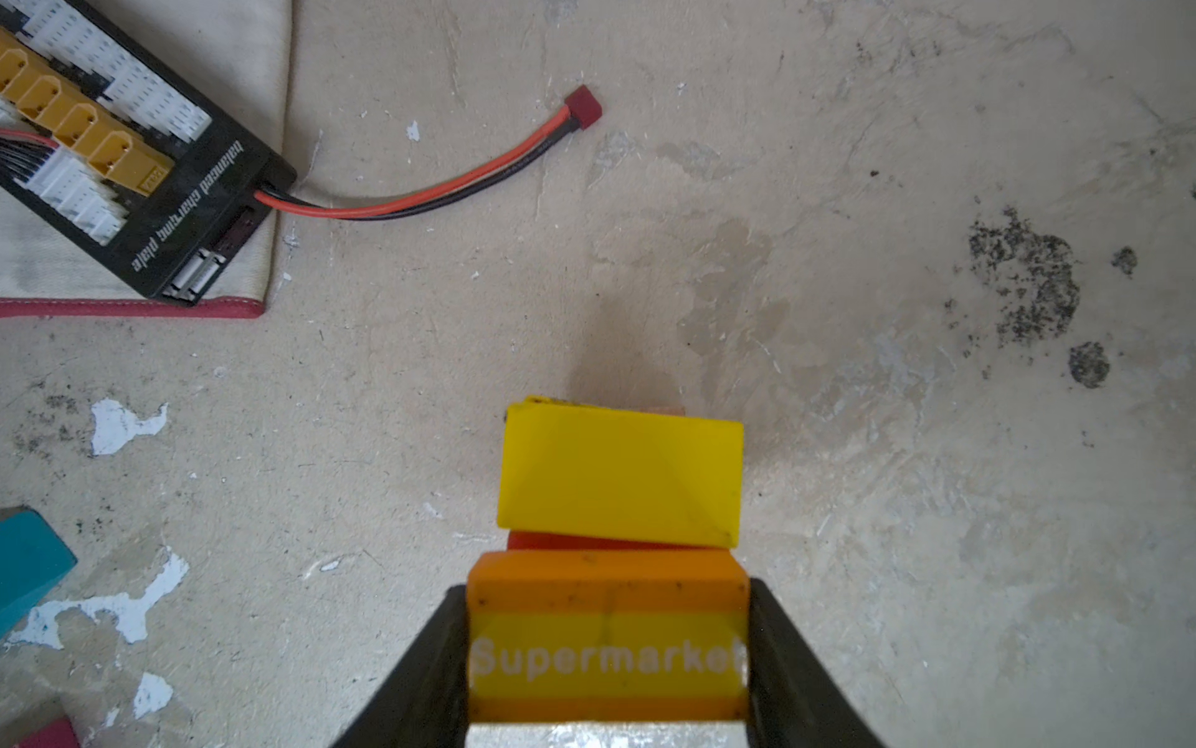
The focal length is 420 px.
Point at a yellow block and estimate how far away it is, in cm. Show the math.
Pixel: (620, 479)
Edge pixels: (502, 461), (741, 483)
Apparent size = √((741 - 502)² + (483 - 461)²) = 240 px
Physical size ≈ 5.8 cm
Distance from the camera = focal length · physical size / apparent size = 420 · 5.8 / 240 = 10.2 cm
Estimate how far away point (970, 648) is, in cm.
17.0
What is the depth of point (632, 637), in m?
0.081
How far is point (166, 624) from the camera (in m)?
0.163
